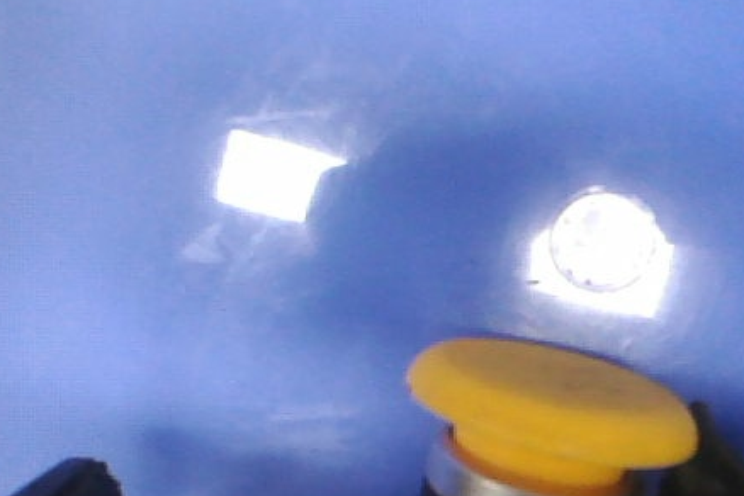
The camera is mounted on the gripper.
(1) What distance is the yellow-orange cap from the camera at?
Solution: Approx. 9.9 cm
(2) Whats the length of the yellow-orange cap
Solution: Approx. 3.5 cm
